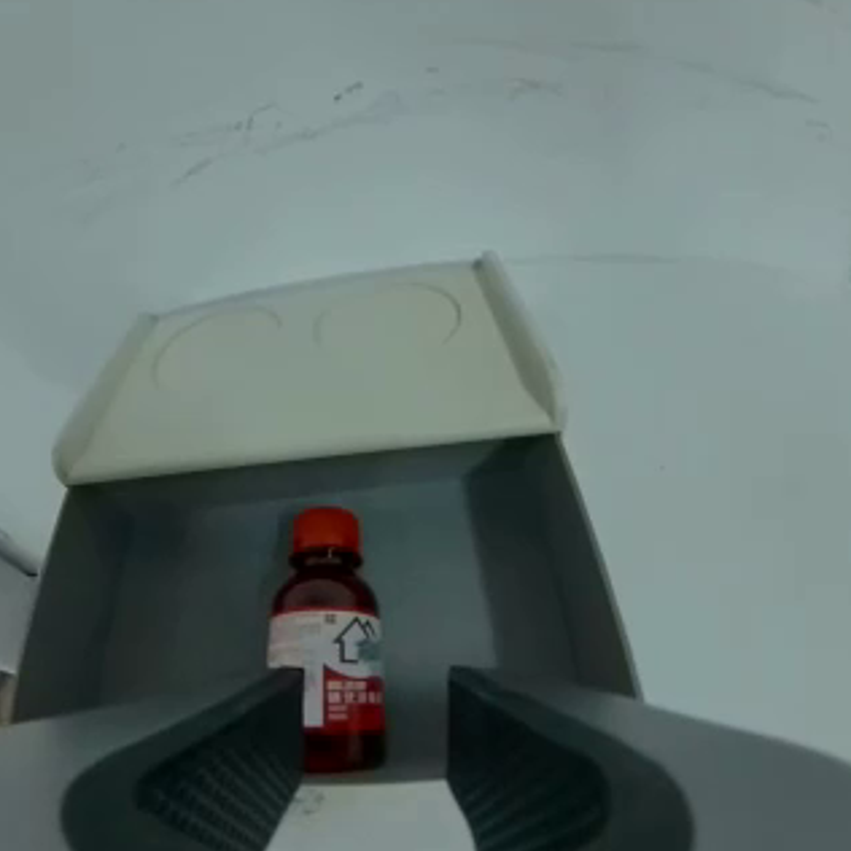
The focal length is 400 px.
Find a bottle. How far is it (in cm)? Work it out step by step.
Pixel: (324, 628)
Opposite edges: (269, 642), (380, 637)
Span in pixels = sqrt((380 - 269)^2 + (642 - 637)^2) = 111 px
True span ≈ 4.1 cm
Depth = focal length * true span / span in pixels = 400 * 4.1 / 111 = 14.8 cm
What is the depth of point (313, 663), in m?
0.132
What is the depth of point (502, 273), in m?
0.208
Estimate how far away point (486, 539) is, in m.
0.196
